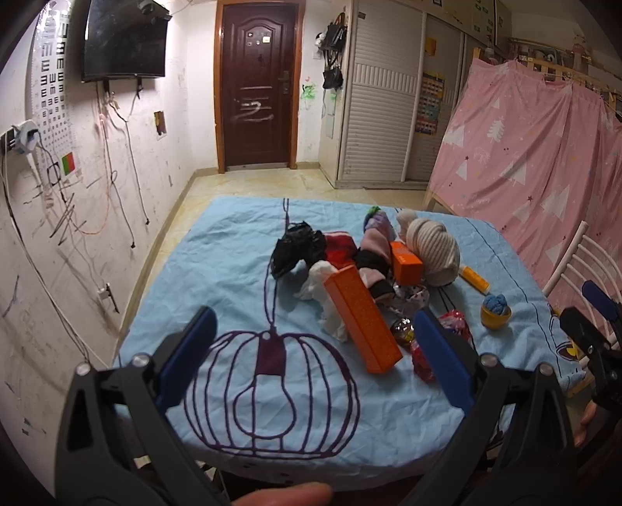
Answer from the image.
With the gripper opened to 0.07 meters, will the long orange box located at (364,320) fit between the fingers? Yes
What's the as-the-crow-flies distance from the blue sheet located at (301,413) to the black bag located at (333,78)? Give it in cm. 214.8 centimeters
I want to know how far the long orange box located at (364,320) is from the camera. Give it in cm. 17.8 centimeters
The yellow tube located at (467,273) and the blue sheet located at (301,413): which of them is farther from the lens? The yellow tube
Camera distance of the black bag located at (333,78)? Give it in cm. 164.7 centimeters
